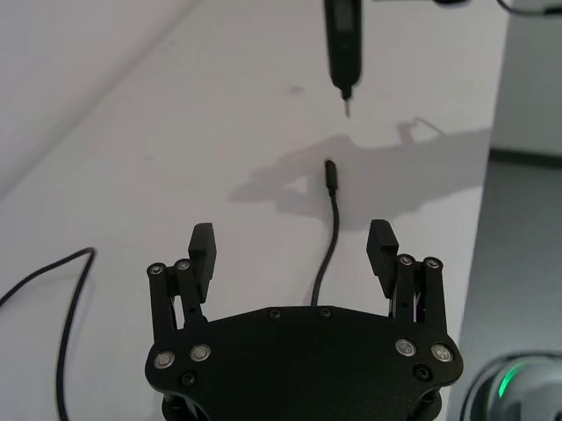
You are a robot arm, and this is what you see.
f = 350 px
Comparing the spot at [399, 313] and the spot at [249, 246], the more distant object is the spot at [249, 246].
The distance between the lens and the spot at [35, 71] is 43.1 cm.
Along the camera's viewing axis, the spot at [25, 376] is 29.3 cm out.
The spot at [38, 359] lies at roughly 30.2 cm from the camera.
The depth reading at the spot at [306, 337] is 11.5 cm.
